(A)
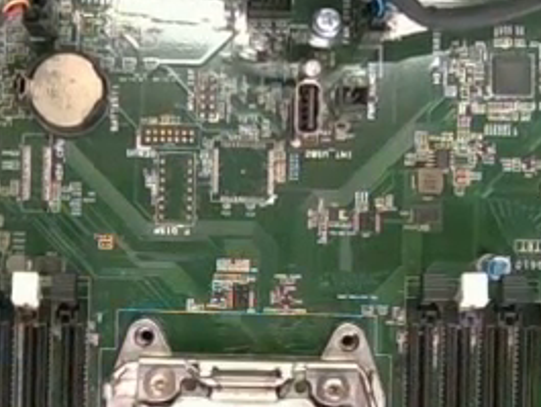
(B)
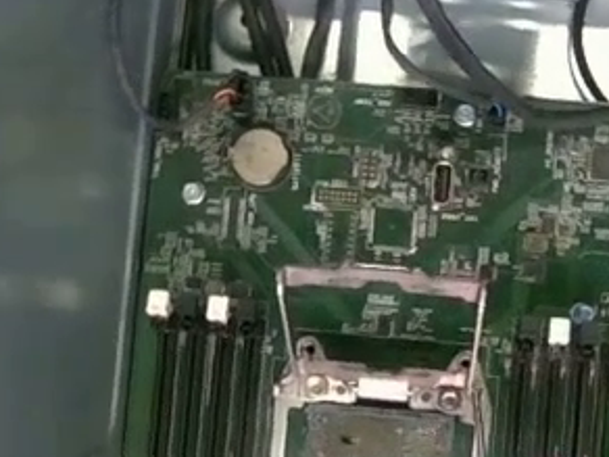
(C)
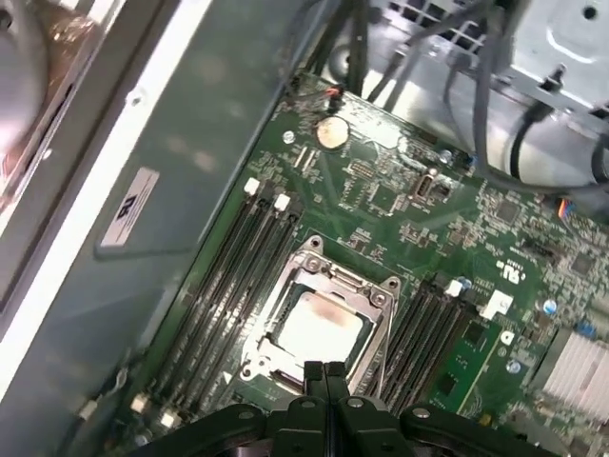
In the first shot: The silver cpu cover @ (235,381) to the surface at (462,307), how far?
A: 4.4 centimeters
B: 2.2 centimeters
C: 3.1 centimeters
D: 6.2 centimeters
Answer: D: 6.2 centimeters
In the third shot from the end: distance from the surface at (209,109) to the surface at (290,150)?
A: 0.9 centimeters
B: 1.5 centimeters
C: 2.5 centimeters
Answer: C: 2.5 centimeters
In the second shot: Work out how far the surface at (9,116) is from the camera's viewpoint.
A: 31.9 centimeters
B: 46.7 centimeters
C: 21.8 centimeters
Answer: C: 21.8 centimeters
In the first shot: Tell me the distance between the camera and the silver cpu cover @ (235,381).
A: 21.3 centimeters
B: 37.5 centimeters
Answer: A: 21.3 centimeters
